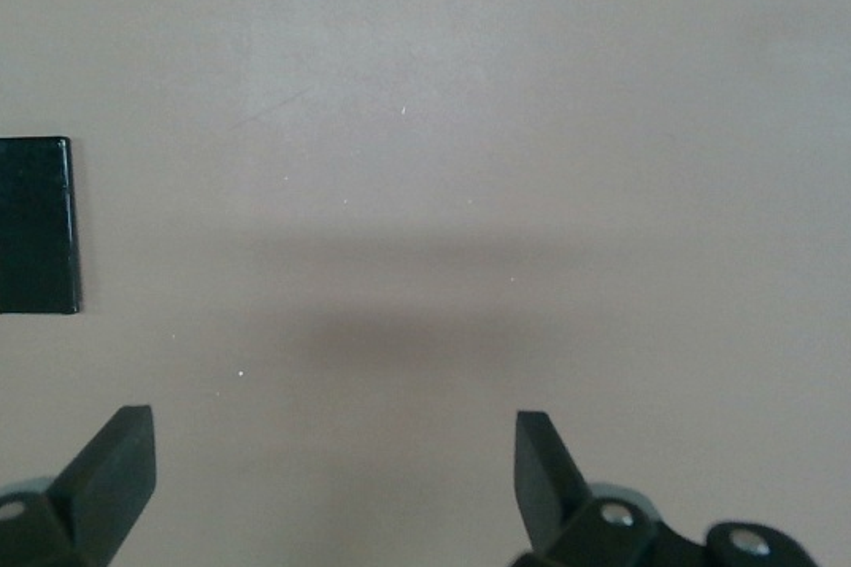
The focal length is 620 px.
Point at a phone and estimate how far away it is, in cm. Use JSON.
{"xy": [30, 183], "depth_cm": 53.3}
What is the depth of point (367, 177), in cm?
53.8
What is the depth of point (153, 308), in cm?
55.1
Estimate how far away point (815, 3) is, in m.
0.521
